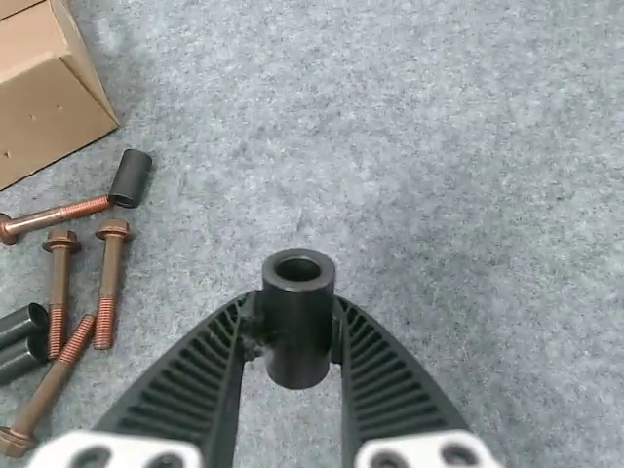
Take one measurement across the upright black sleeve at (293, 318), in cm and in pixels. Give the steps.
Actual size ≈ 2.0 cm
Edges: (254, 316), (333, 321)
Size in pixels = sqrt((333 - 254)^2 + (321 - 316)^2) = 79 px
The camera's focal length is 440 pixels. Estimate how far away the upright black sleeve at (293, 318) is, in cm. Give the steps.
Distance from the camera = focal length * actual size / size in pixels = 440 * 2.0 / 79 = 11.1 cm
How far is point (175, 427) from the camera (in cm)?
8.0
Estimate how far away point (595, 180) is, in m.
0.252
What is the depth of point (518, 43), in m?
0.302
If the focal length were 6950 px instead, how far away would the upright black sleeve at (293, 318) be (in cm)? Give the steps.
Distance from the camera = focal length * actual size / size in pixels = 6950 * 2.0 / 79 = 175.9 cm
